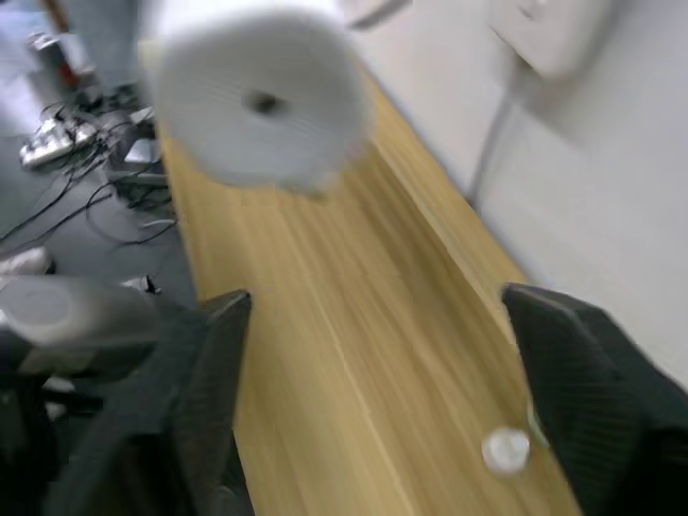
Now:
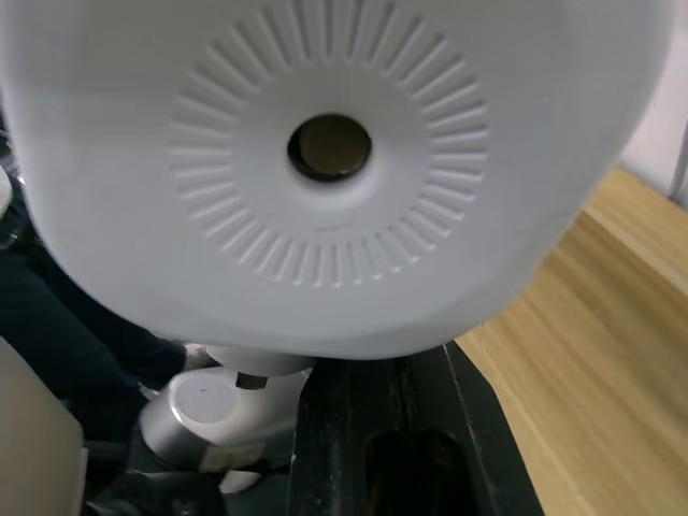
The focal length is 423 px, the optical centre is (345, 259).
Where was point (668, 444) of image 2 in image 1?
[424, 364]
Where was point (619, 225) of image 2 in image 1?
[430, 208]
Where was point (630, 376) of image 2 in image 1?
[411, 317]
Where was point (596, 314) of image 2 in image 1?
[399, 270]
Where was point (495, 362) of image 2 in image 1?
[317, 297]
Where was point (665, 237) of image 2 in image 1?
[458, 223]
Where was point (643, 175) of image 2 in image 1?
[454, 176]
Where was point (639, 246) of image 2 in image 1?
[439, 226]
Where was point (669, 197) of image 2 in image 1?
[467, 196]
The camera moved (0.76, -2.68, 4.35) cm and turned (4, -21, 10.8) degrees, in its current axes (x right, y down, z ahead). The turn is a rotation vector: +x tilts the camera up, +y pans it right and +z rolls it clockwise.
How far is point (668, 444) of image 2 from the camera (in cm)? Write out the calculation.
Match in image 1: (424, 364)
Lens distortion: small
Corrected for the turn = (424, 364) rotated by (-4, 21, -10.8) degrees = (635, 380)
Shift in y = 380 - 444 = -64 px
Pixels from centre = 380 - 259 = 121 px
Depth = (focal length * move down - pixels from centre * move ahead) / shift = (423 * (-2.68) - 121 * 4.35) / (-64) = (-1133.64 - 526.35) / (-64) = -1659.99 / (-64) = 25.9 cm
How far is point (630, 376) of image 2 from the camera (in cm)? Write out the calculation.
Match in image 1: (411, 317)
Lens distortion: small
Corrected for the turn = (411, 317) rotated by (-4, 21, -10.8) degrees = (604, 326)
Shift in y = 326 - 376 = -50 px
Pixels from centre = 326 - 259 = 67 px
Depth = (focal length * move down - pixels from centre * move ahead) / shift = (423 * (-2.68) - 67 * 4.35) / (-50) = (-1133.64 - 291.45) / (-50) = -1425.09 / (-50) = 28.5 cm
